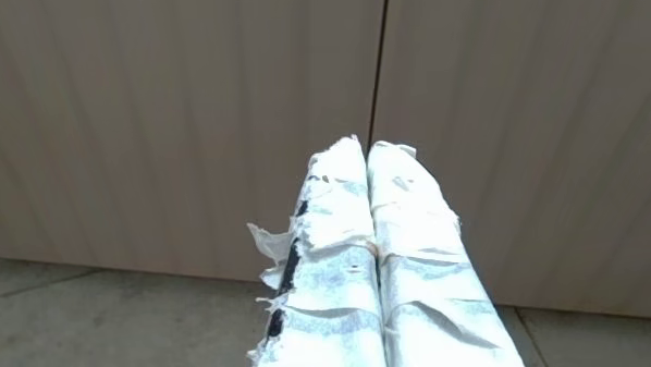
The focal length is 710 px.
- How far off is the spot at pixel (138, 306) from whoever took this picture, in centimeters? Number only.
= 83.2
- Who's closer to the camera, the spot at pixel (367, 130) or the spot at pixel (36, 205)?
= spot at pixel (367, 130)
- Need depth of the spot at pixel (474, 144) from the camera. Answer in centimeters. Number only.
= 58.3
